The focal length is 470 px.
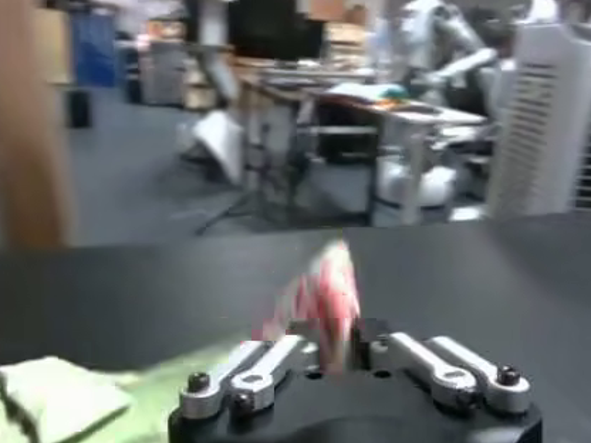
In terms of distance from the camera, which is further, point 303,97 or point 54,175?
point 303,97

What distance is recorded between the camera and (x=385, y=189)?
10.037ft

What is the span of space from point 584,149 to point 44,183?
1.384 m

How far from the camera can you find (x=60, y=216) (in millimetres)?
1015

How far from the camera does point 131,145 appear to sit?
4.208m

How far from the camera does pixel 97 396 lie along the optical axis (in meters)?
0.337

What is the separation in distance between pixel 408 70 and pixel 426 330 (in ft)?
8.988

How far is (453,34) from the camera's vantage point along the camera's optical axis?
2.687m

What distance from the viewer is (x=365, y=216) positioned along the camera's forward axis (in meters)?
2.728

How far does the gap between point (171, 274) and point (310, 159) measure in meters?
3.583

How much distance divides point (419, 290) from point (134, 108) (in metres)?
5.882

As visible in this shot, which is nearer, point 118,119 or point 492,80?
point 492,80

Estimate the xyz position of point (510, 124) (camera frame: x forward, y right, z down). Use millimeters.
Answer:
(1564, 744, -336)

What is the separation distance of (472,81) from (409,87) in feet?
1.206

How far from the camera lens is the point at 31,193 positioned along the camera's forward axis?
1.046 m

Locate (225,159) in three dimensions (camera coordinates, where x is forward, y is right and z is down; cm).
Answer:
(326.8, -48.3, -42.9)

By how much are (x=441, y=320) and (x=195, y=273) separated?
11.17 inches

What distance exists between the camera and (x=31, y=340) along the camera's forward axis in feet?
1.414

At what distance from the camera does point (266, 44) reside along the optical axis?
2.187 metres

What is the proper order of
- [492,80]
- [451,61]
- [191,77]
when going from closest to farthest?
[492,80] → [451,61] → [191,77]

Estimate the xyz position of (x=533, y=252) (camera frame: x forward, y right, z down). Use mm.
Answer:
(658, 346, 44)

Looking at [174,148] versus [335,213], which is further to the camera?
[174,148]

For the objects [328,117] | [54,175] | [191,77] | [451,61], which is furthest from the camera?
[191,77]
